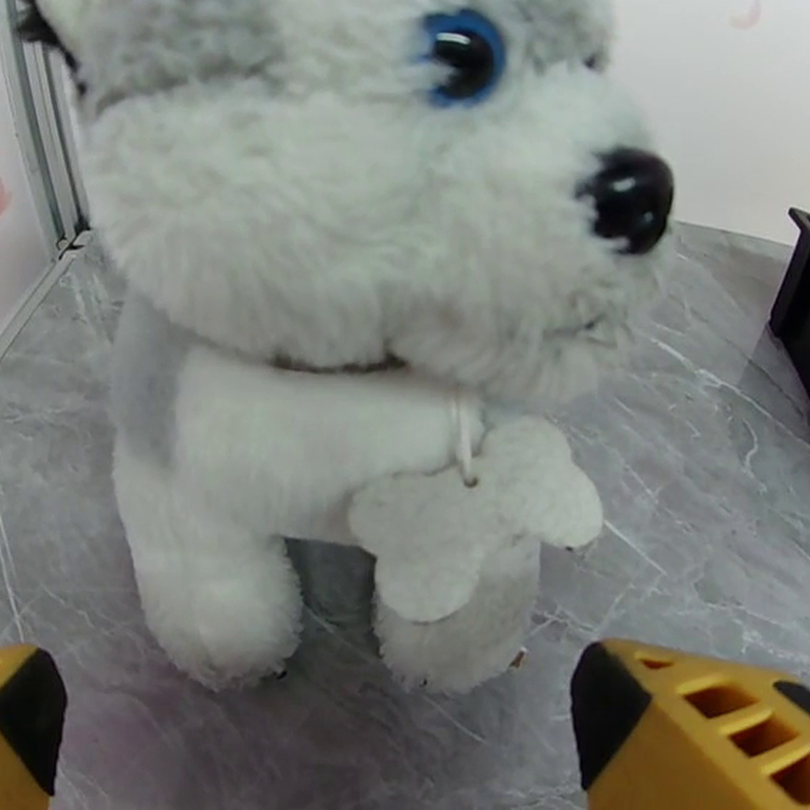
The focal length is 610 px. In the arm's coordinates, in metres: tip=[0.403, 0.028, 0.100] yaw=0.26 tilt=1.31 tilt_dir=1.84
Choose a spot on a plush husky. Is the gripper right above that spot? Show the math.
Plush husky: pixel (367, 296)
Spot straight below the gripper: (337, 780)
Error right in the image ~ 0.006 m
Error up in the image ~ 0.038 m
Image right, in the arm's axes = (cos(yaw), sin(yaw)) = (cos(0.26), sin(0.26)) = (0.966, 0.257)
Image up, in the arm's axes = (-sin(yaw), cos(yaw)) = (-0.257, 0.966)
Move = error right * image right + error up * image up = 0.006 * (0.966, 0.257) + 0.038 * (-0.257, 0.966) = (-0.004, 0.038) m
Goal = tip + move = (0.403, 0.028) + (-0.004, 0.038) = (0.399, 0.066) m
Length of the move = sqrt((-0.004)**2 + 0.038**2) = 0.038 m
Lined up (within 0.02 m)? 0.038 >= 0.02, so no
